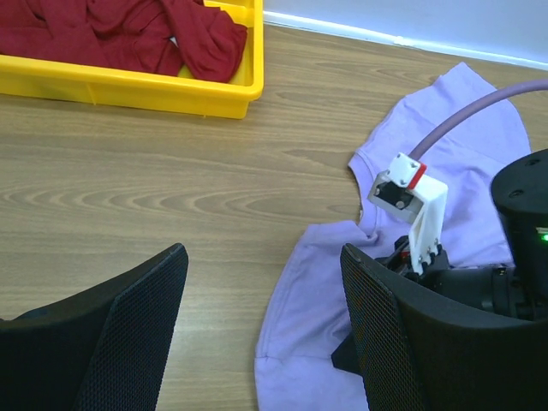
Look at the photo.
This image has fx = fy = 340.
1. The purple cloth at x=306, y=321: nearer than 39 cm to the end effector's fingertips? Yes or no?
yes
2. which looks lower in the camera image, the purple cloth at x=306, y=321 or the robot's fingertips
the purple cloth at x=306, y=321
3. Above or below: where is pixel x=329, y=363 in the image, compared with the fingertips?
below
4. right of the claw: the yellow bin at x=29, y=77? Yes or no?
no
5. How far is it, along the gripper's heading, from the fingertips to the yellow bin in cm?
24.5 cm
